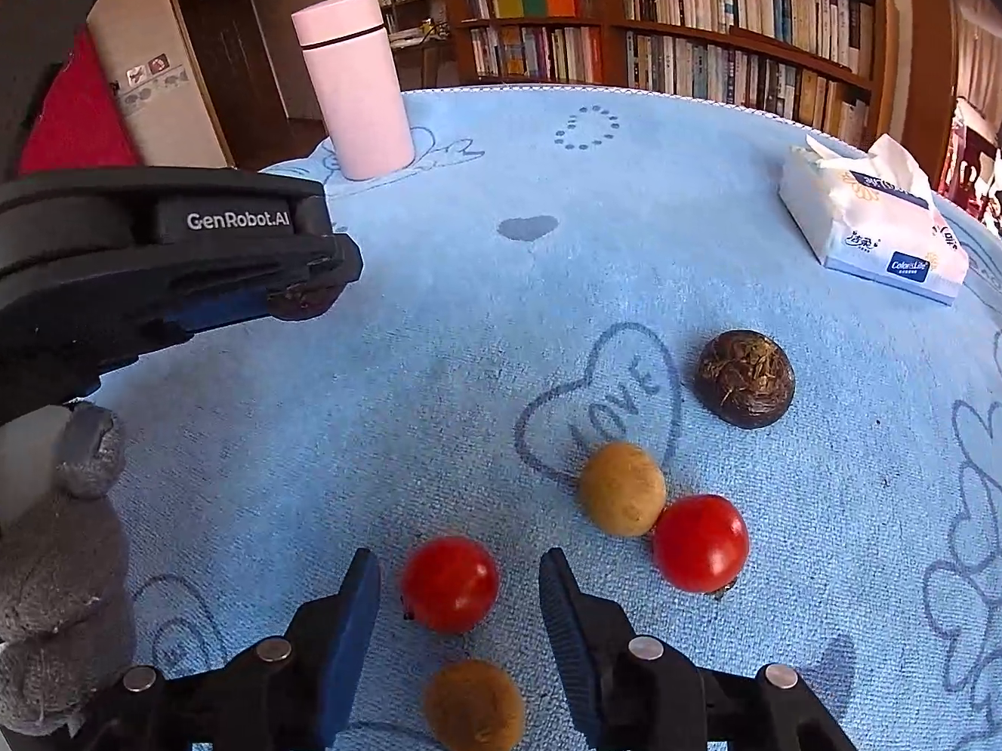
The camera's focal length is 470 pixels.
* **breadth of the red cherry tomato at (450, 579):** 2.6 centimetres.
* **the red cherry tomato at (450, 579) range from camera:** 11.8 centimetres.
